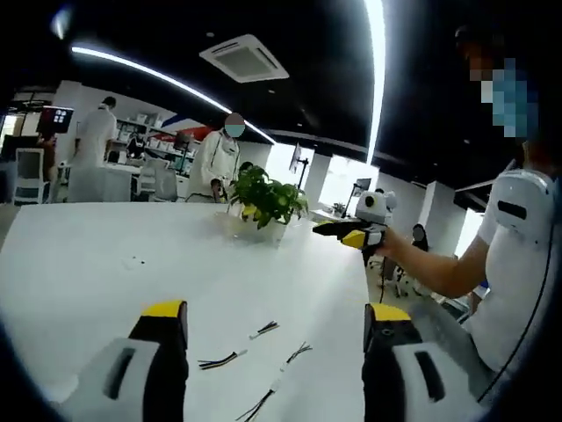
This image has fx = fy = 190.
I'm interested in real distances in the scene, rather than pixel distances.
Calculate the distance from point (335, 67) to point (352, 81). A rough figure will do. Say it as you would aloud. thirty-eight centimetres
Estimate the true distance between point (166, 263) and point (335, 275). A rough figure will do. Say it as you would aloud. sixty-one centimetres
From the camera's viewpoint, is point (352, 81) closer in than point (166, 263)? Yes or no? no
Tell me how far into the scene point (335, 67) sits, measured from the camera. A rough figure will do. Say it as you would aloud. one hundred eighty-five centimetres
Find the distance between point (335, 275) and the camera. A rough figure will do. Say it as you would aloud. seventy centimetres
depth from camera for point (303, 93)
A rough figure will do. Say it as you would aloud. two hundred ninety-two centimetres
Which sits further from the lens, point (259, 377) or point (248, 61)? point (248, 61)
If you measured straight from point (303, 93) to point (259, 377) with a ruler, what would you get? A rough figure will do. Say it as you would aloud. three hundred eighty-one centimetres
